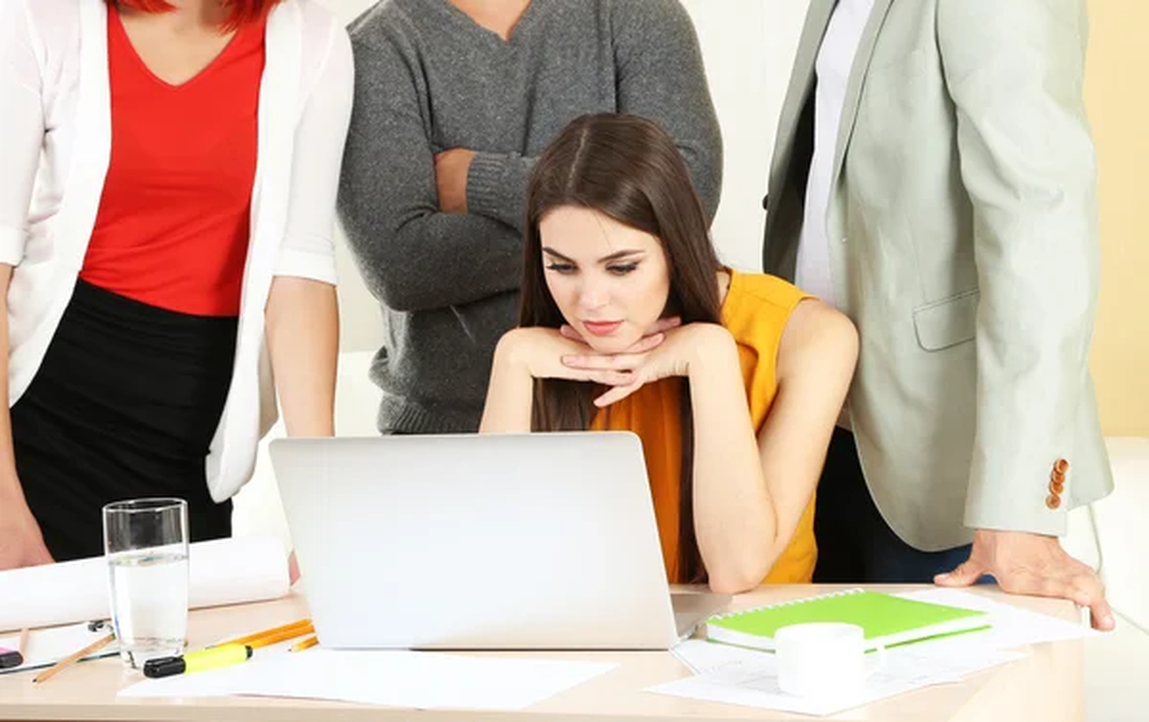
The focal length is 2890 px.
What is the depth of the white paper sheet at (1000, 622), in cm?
276.2
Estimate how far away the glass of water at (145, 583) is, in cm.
282.1
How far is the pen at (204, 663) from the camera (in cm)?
277.0
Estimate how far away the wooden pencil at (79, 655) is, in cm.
280.0
